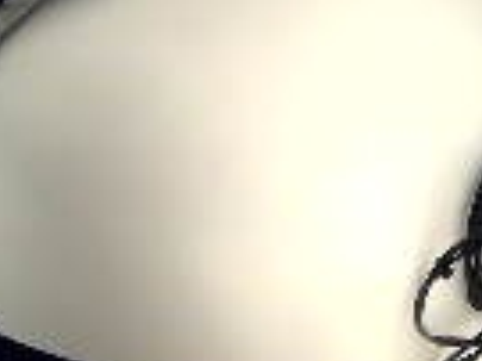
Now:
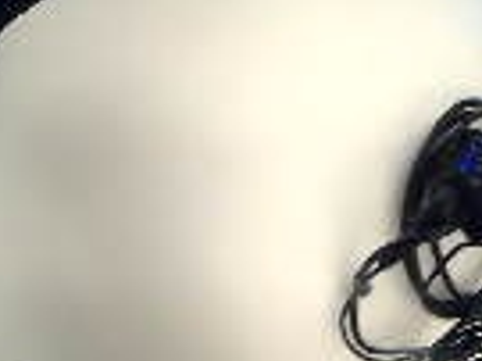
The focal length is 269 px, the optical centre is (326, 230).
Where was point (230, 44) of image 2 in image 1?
[370, 43]
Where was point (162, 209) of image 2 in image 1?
[292, 169]
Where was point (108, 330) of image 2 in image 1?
[198, 287]
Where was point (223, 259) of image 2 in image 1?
[334, 228]
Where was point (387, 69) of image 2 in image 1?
[470, 97]
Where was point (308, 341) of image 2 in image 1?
[381, 321]
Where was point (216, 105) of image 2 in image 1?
[354, 90]
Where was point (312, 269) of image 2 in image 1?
[399, 252]
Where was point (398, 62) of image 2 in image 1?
[477, 93]
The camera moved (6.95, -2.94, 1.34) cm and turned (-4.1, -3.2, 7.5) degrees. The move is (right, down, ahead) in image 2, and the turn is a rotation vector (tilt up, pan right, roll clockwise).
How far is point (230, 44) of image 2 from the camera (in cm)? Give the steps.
Match in image 1: (370, 43)
Lens distortion: too large to triangulate
Depth by eye ≈ 11.9 cm
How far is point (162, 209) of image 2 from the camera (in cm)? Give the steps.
Match in image 1: (292, 169)
Lens distortion: too large to triangulate
Depth by eye ≈ 12.5 cm
